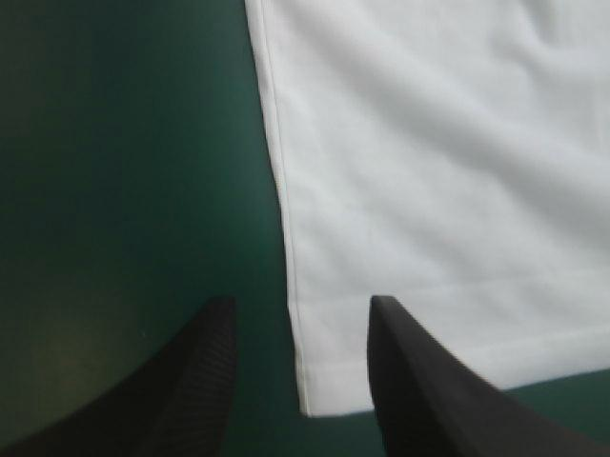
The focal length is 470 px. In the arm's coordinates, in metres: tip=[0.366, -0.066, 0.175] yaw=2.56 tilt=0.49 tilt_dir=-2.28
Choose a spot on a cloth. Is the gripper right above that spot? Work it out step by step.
Cloth: pixel (437, 129)
Spot straight below the gripper: (292, 300)
Offset right in the picture ≈ 0.070 m
Offset up in the picture ≈ 0.077 m
Picture right, in the arm's axes = (cos(yaw), sin(yaw)) = (cos(2.56), sin(2.56)) = (-0.836, 0.549)
Picture up, in the arm's axes = (-sin(yaw), cos(yaw)) = (-0.549, -0.836)
Move = offset right × picture right + offset up × picture up = 0.070 × (-0.836, 0.549) + 0.077 × (-0.549, -0.836) = (-0.101, -0.026) m
Goal = tip + move = (0.366, -0.066) + (-0.101, -0.026) = (0.265, -0.092) m
Distance to move = √((-0.101)² + (-0.026)²) = 0.104 m
Lined up (within 0.02 m)? 0.104 ≥ 0.02, so no
